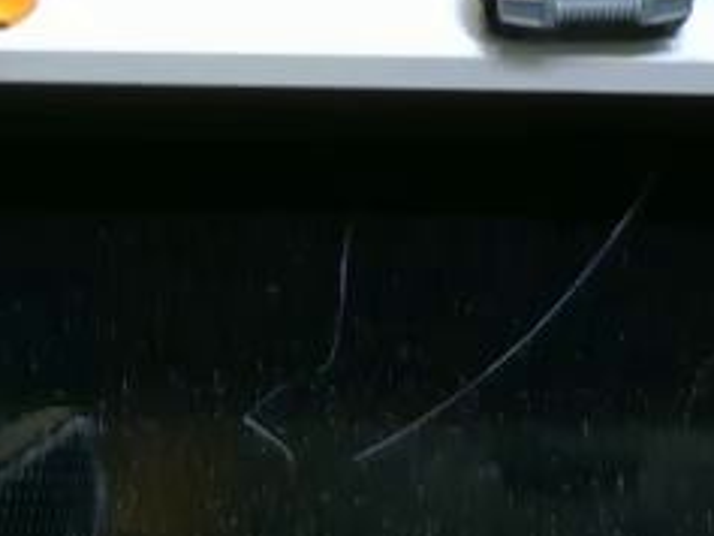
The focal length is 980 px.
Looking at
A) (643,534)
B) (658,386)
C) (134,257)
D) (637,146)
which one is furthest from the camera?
(637,146)

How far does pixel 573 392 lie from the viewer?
1.003ft

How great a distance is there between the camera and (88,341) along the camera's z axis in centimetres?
34.8

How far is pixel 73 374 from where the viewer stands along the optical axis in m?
0.336

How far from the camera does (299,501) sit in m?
0.286

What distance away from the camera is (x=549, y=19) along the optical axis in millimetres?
258

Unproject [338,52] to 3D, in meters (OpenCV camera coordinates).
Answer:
(-0.004, -0.065, 0.296)

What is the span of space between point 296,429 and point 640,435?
0.341ft

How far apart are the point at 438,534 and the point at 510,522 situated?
0.79 inches

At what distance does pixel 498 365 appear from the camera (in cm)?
31.9

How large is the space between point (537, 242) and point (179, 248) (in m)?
0.136

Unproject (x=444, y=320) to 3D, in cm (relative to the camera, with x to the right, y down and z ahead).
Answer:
(3.1, 1.8, 33.9)

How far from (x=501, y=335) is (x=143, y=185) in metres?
0.174

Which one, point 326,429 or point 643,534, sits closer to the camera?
point 643,534

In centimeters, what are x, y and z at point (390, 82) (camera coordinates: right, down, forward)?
(1.1, -5.7, 30.0)

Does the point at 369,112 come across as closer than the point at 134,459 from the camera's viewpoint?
No

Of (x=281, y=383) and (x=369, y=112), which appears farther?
(x=369, y=112)

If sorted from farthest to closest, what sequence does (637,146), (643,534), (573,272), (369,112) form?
(369,112) → (637,146) → (573,272) → (643,534)

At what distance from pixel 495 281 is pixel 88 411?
141 millimetres

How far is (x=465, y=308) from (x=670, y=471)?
0.310ft

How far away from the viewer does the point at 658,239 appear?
0.363 m

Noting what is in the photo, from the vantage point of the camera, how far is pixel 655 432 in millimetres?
290

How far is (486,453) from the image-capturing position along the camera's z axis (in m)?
0.291
